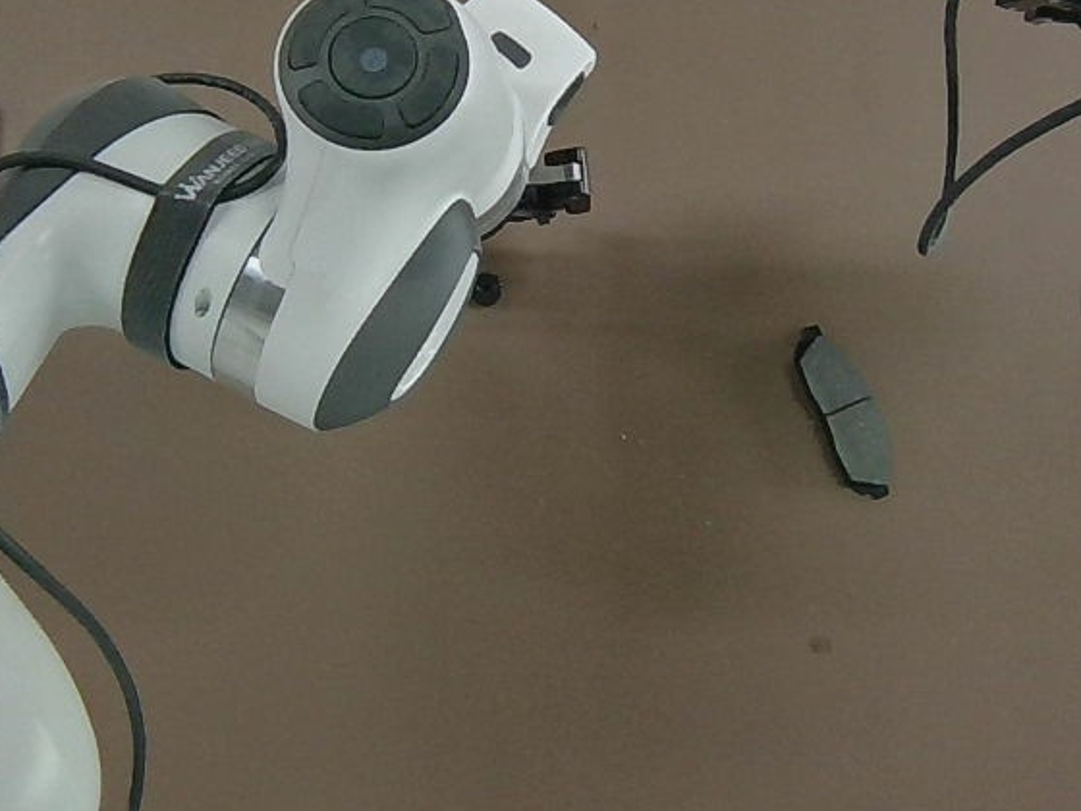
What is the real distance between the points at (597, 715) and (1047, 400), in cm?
35.9
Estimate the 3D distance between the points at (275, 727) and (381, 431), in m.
0.20
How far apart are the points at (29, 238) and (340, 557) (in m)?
0.41
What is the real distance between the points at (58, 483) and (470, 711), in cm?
30.3
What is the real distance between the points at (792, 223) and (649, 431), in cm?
17.0
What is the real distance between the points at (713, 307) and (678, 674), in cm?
23.9
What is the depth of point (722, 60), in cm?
89.9
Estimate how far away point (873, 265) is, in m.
0.88
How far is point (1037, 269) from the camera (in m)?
0.89
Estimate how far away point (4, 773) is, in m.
0.38
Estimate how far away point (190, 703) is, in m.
0.84
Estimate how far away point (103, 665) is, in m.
0.85
